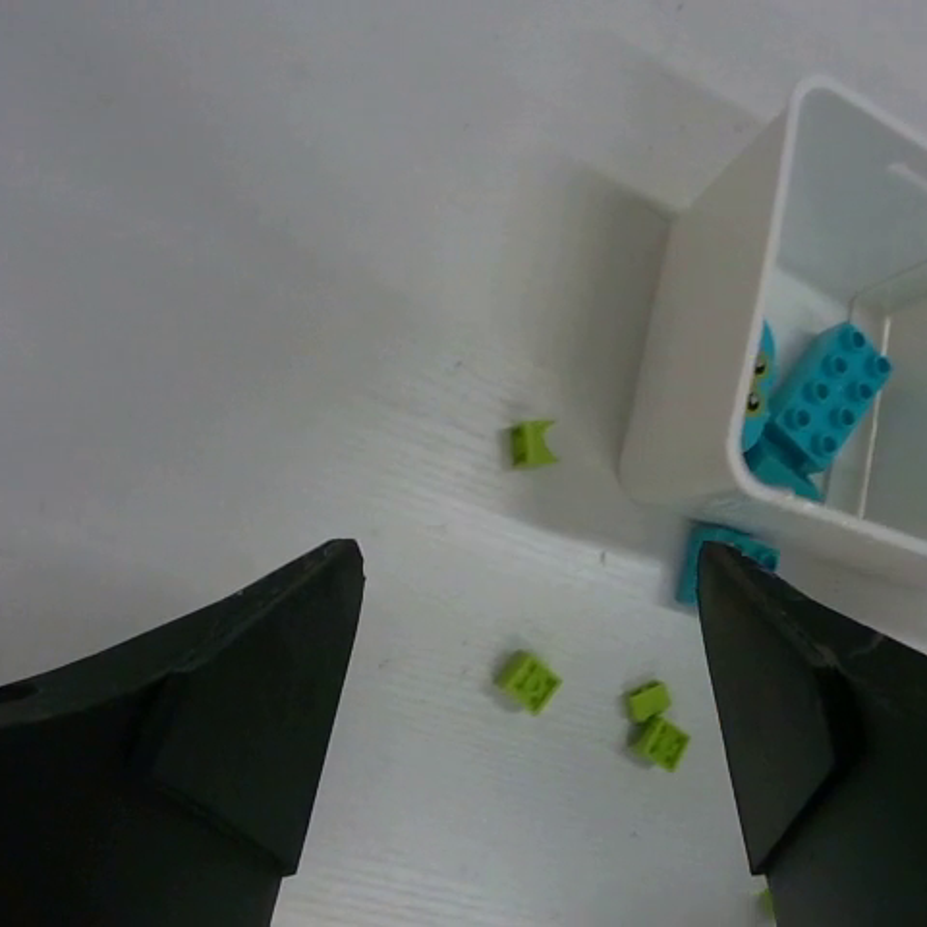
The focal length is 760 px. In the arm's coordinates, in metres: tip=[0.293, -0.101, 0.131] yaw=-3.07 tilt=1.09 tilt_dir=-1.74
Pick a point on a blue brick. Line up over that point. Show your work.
Blue brick: pixel (841, 375)
Where the gripper would land: (402, 569)
Error right in the image ~ 0.176 m
Error up in the image ~ 0.082 m
Image right, in the arm's axes = (cos(yaw), sin(yaw)) = (cos(-3.07), sin(-3.07)) = (-0.997, -0.072)
Image up, in the arm's axes = (-sin(yaw), cos(yaw)) = (0.072, -0.997)
Move = error right * image right + error up * image up = 0.176 * (-0.997, -0.072) + 0.082 * (0.072, -0.997) = (-0.170, -0.094) m
Target = tip + move = (0.293, -0.101) + (-0.170, -0.094) = (0.123, -0.195) m
Length of the move = sqrt((-0.170)**2 + (-0.094)**2) = 0.194 m
Lined up to begin with (within 0.02 m)? 0.194 >= 0.02, so no
